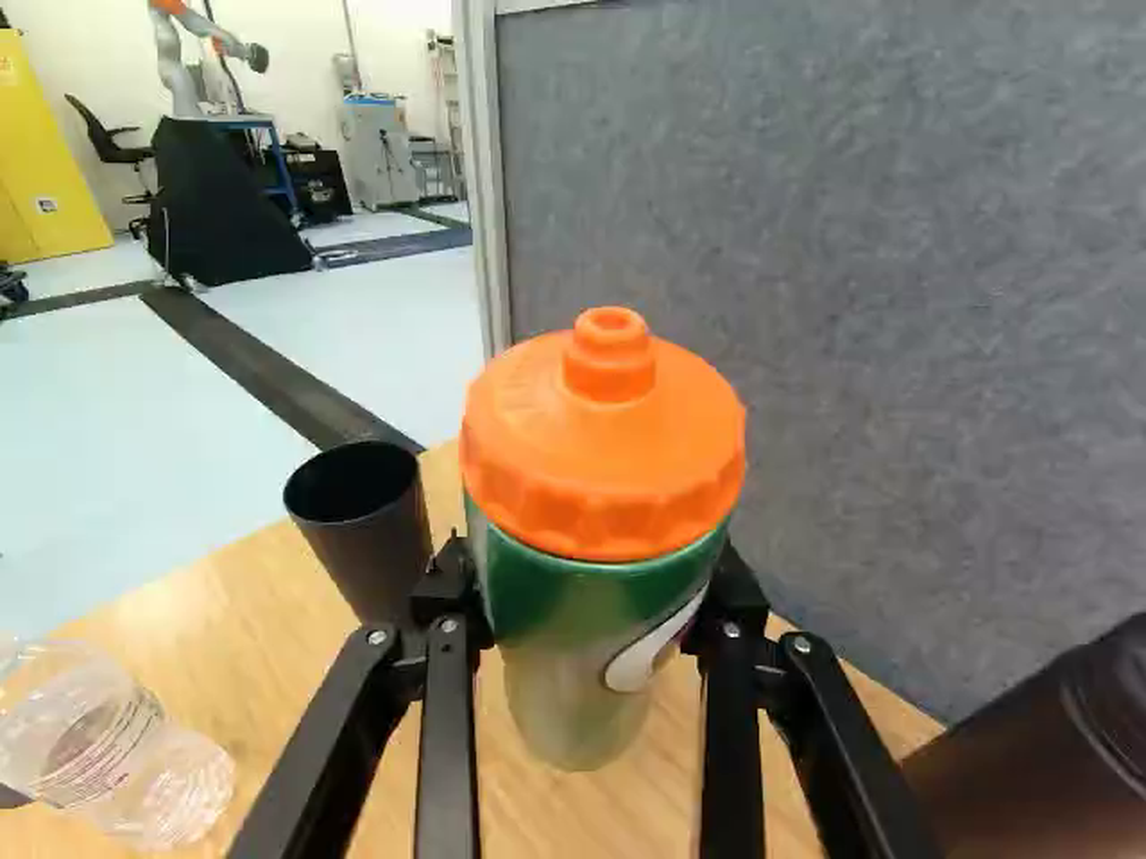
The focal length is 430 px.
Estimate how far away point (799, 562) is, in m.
0.409
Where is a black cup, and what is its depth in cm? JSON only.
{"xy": [355, 501], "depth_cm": 35.9}
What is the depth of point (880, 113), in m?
0.243
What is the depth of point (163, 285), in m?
3.124
